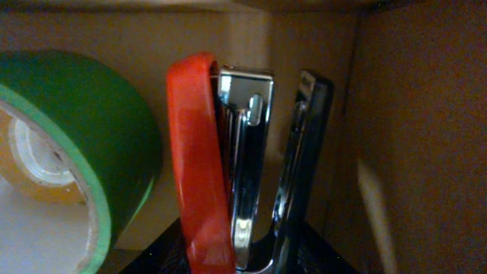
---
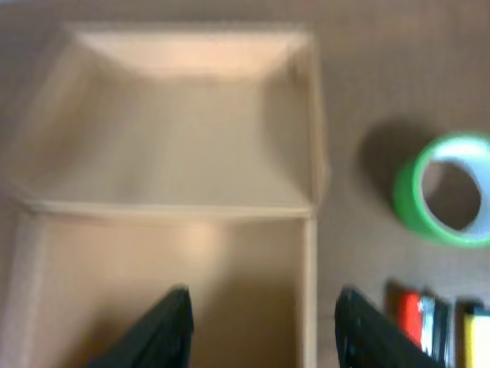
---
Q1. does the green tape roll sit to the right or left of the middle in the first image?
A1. left

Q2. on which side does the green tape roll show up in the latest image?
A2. right

